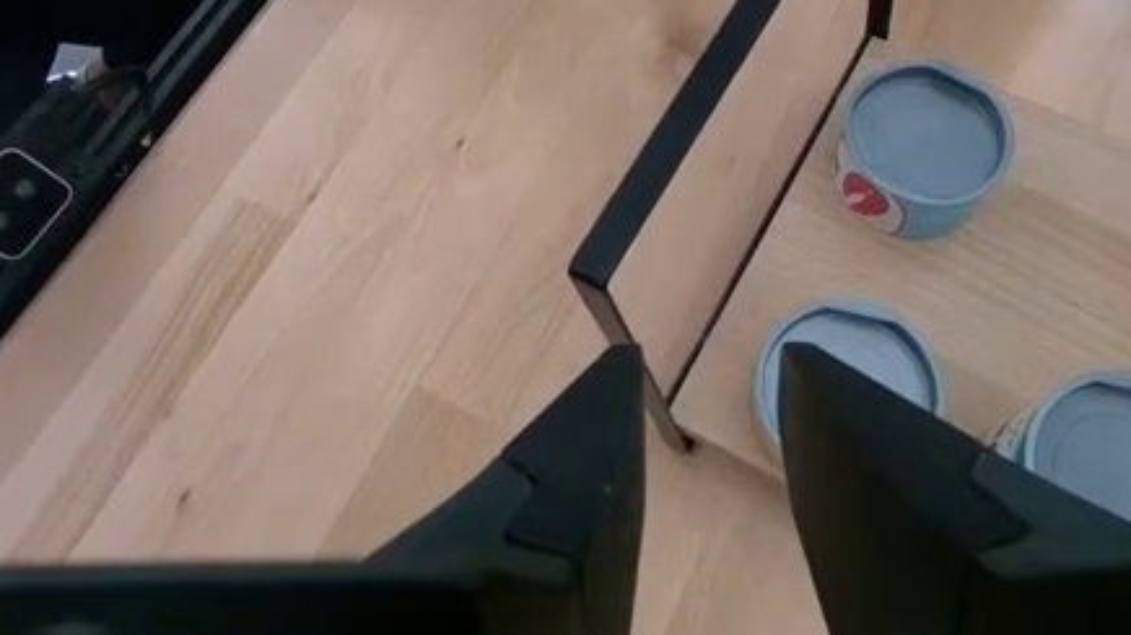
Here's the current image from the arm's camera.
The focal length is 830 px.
the can at pixel x=929, y=120 width across	65 mm
depth reading for the can at pixel x=929, y=120	329 mm
